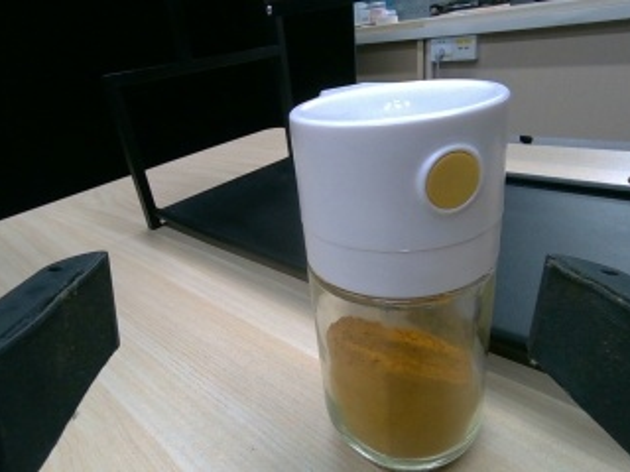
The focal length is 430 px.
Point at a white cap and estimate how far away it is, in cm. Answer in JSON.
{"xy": [402, 142], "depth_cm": 9.4}
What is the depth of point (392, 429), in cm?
13.5
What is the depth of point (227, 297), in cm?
26.2
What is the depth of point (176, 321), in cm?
24.8
